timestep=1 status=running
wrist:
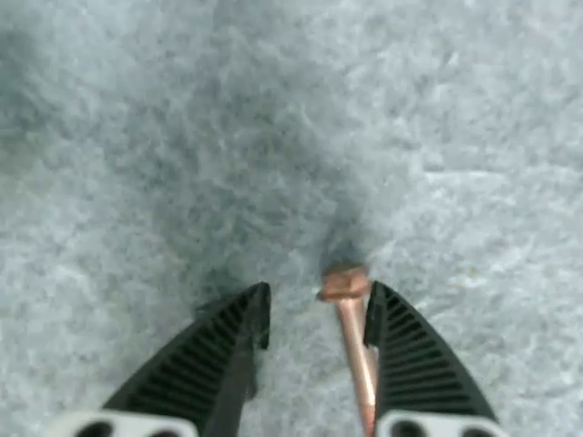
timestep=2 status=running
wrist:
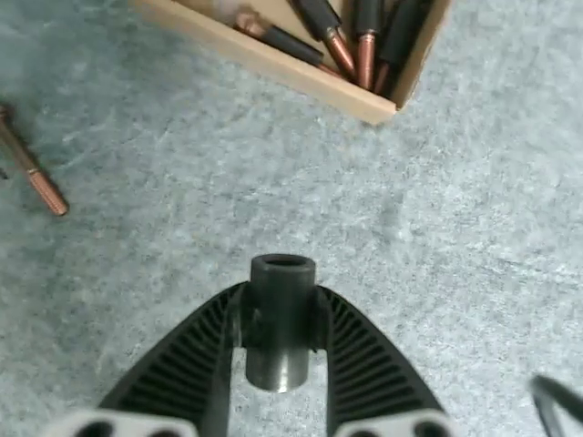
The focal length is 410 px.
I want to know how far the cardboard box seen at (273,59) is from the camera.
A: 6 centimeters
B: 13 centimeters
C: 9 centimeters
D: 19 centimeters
D
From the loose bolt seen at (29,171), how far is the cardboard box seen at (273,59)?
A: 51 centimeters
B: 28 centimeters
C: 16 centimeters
C
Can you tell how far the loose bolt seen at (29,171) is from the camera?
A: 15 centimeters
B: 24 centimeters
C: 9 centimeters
B
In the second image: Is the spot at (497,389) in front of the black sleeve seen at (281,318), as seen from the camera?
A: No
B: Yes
A
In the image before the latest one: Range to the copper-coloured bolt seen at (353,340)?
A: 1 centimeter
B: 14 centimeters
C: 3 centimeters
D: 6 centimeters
B
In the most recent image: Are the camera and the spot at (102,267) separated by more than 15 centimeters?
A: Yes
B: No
A
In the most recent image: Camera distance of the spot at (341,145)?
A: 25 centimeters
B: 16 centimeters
A
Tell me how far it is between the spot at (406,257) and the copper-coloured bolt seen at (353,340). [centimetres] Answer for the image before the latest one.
3 centimeters
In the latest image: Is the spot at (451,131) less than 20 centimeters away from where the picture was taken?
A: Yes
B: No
B
